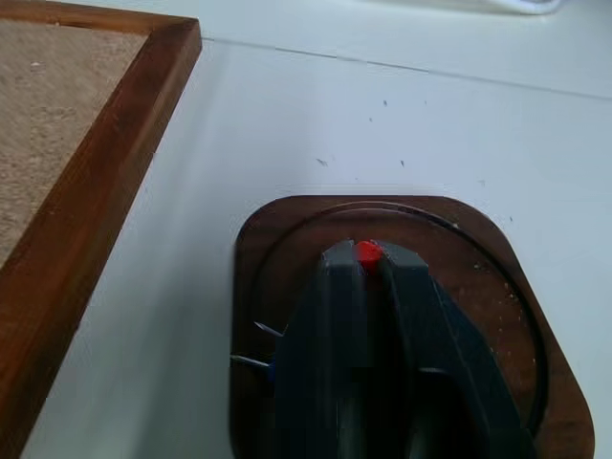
how far between the dark brown tray at (278, 240) and the spot at pixel (279, 150)
A) 5 centimeters B) 8 centimeters
Answer: A
The dark brown tray at (278, 240) — depth?
A) 27 centimeters B) 125 centimeters C) 58 centimeters D) 12 centimeters
Answer: D
The spot at pixel (87, 326) and the spot at pixel (378, 240): which one is nearer to the camera?
A) the spot at pixel (87, 326) B) the spot at pixel (378, 240)
Answer: A
Camera distance of the spot at pixel (291, 151)?
A) 16 centimeters B) 32 centimeters
Answer: A
How far is the spot at pixel (97, 410) from me, looking through this camera?
A) 6 centimeters B) 10 centimeters C) 4 centimeters D) 16 centimeters
Answer: B
I need to know: is the spot at pixel (53, 185) nearer the camera than the spot at pixel (180, 119) is?
A) Yes B) No
Answer: A
Distance, the spot at pixel (378, 240) to the spot at pixel (87, 326)?
A) 9 centimeters B) 18 centimeters C) 5 centimeters
Answer: A
